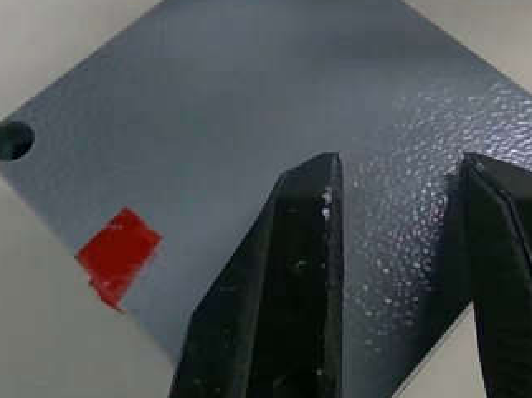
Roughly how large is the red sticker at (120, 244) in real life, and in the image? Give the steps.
Physical span ≈ 1.3 cm
Edge pixels: (95, 290), (137, 215)
Apparent span = √((137 - 95)² + (290 - 215)²) = 86 px
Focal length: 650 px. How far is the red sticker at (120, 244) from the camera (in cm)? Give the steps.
Depth = focal length × physical span / apparent span = 650 × 1.3 / 86 = 9.8 cm
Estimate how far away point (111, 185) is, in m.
0.104
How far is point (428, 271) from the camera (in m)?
0.096
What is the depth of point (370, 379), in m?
0.089
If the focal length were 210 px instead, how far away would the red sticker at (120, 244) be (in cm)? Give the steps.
Depth = focal length × physical span / apparent span = 210 × 1.3 / 86 = 3.2 cm
